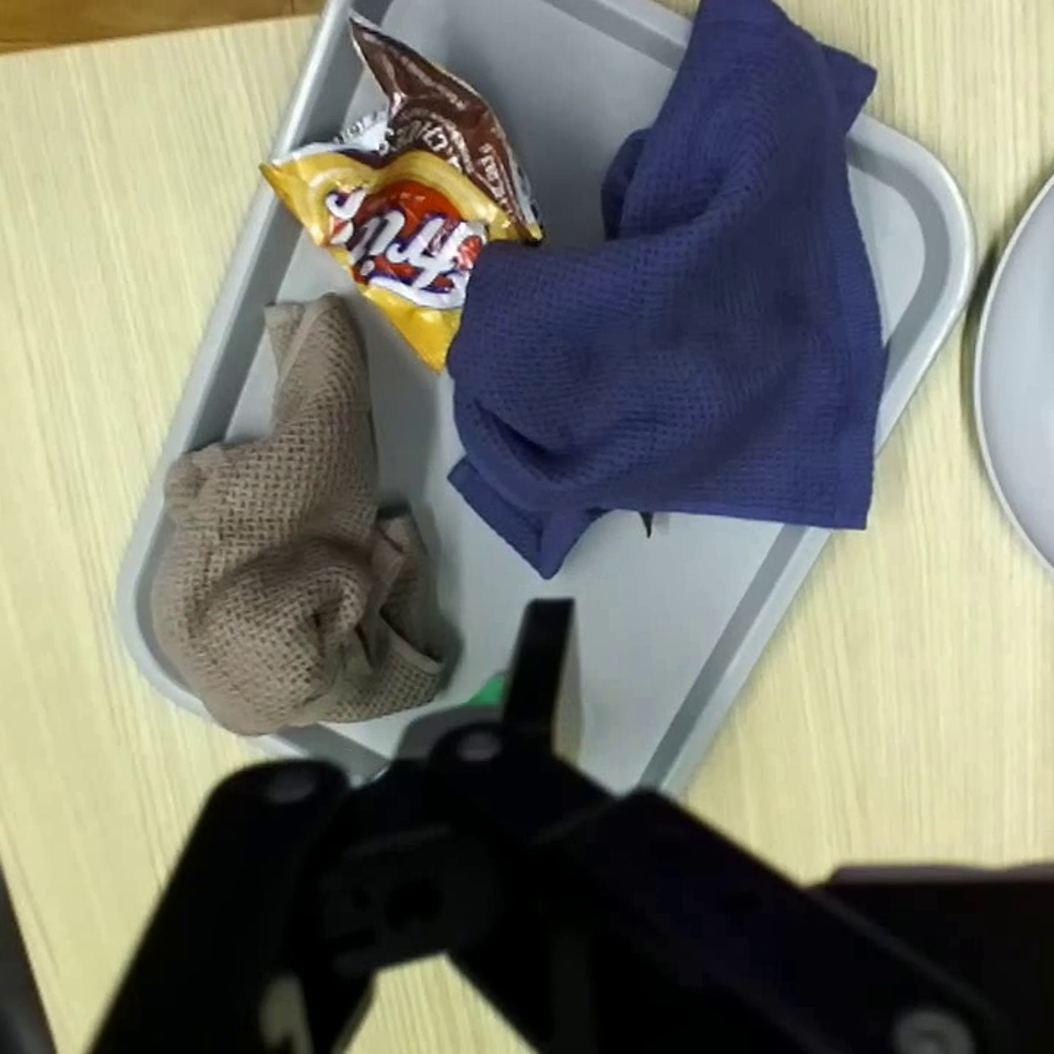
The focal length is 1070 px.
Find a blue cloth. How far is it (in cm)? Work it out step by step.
Position in the image: (665, 356)
Edges: (468, 294), (872, 280)
Span in pixels = sqrt((872 - 468)^2 + (294 - 280)^2) = 404 px
Physical span: about 17.5 cm
Distance from the camera = focal length * physical span / span in pixels = 1070 * 17.5 / 404 = 46.3 cm
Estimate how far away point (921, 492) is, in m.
0.50
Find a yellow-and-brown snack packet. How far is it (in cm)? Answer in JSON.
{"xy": [404, 192], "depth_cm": 46.2}
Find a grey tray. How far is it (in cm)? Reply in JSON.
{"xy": [685, 590], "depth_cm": 52.7}
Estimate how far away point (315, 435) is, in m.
0.46
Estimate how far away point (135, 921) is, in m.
0.63
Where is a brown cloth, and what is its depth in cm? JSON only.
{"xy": [294, 590], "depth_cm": 47.0}
